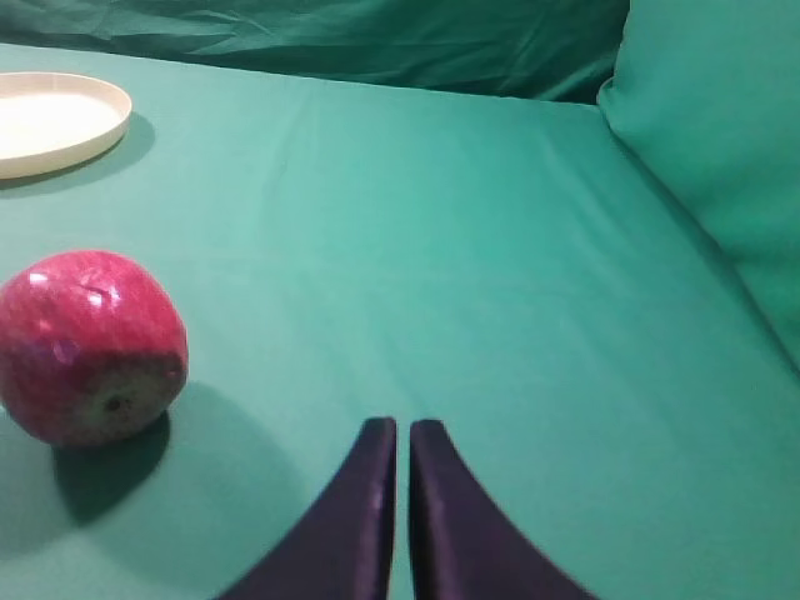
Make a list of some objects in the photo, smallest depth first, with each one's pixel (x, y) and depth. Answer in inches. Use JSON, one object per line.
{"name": "red apple", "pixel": [94, 349], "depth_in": 9.2}
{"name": "beige plate", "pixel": [50, 121], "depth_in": 20.7}

